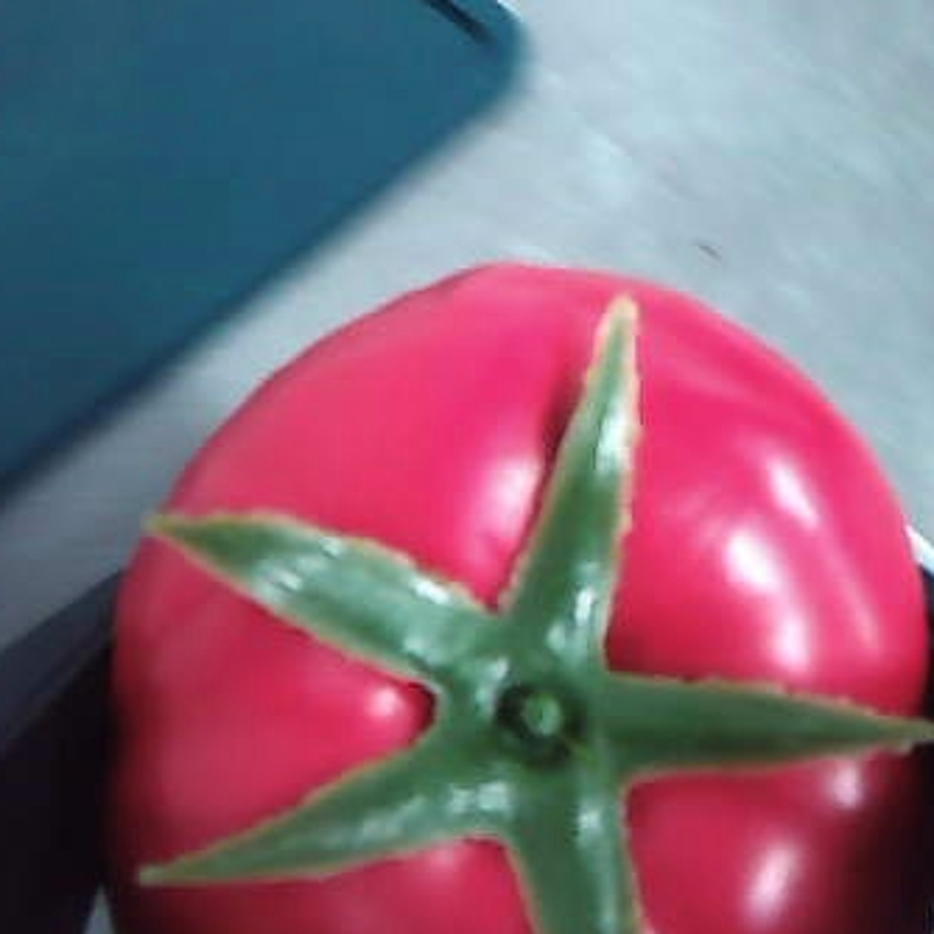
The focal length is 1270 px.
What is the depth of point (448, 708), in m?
0.10
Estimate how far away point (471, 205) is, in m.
0.36
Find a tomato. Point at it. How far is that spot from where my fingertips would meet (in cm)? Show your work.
Where the fingertips would meet: at (529, 597), depth ≈ 12.3 cm
Tomato: at (325, 661), depth ≈ 9.8 cm
Forward = object depth - fingertip depth = 9.8 - 12.3 = -2.5 cm
Right of the fingertips ≈ -1.6 cm
Down from the fingertips ≈ -0.1 cm
Straight-line distance = sqrt(forward^2 + right^2 + down^2) = sqrt((-2.5)^2 + (-1.6)^2 + (-0.1)^2) = 3.0 cm
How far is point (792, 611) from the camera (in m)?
0.10
